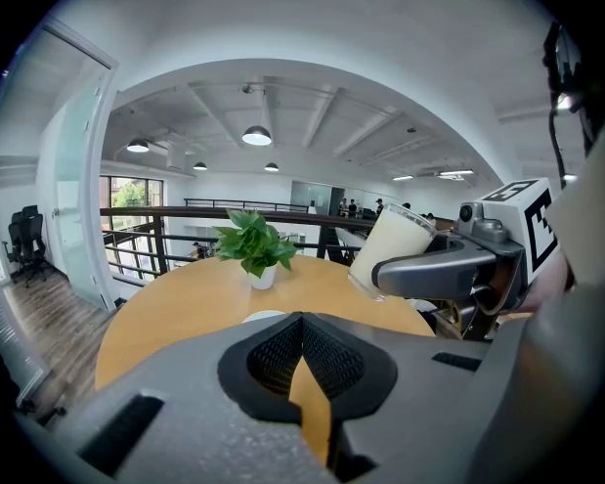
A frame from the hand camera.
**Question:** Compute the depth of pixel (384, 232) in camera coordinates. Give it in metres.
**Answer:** 0.117 metres

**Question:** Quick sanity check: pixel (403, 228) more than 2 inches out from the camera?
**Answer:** Yes

